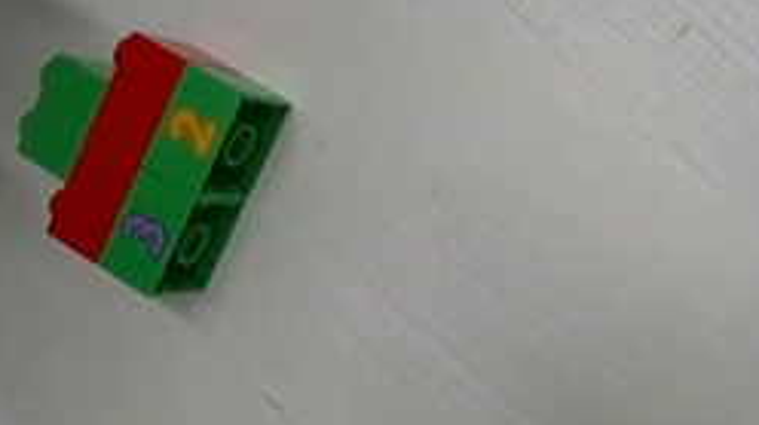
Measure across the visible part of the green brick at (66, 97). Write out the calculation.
True span: about 3.3 cm
Edges: (40, 167), (82, 59)
Span in pixels = sqrt((82 - 40)^2 + (167 - 59)^2) = 116 px
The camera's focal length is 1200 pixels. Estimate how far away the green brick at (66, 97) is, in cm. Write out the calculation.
Distance = focal length * true span / span in pixels = 1200 * 3.3 / 116 = 34.1 cm
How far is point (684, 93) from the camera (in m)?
0.316
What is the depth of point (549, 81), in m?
0.326
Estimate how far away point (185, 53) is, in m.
0.337
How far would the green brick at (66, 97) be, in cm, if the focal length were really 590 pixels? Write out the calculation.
Distance = focal length * true span / span in pixels = 590 * 3.3 / 116 = 16.8 cm
